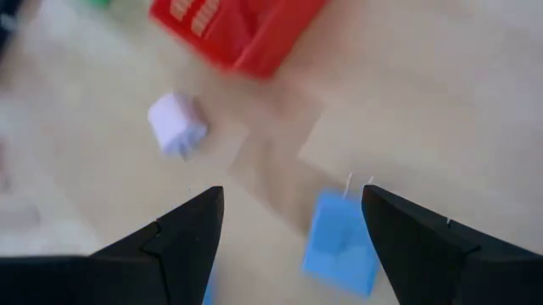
claw alignment to the blue block near (341, 241):
right 3 centimeters, down 6 centimeters
viewer distance to the pink block near (176, 123):
24 centimeters
forward reach from the jaw tips to the blue block near (341, 241):
4 centimeters
